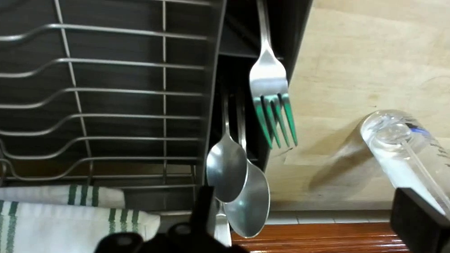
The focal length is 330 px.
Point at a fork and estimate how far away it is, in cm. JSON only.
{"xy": [268, 81], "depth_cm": 21.7}
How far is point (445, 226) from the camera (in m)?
0.124
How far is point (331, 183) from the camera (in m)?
0.562
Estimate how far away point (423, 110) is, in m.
0.481
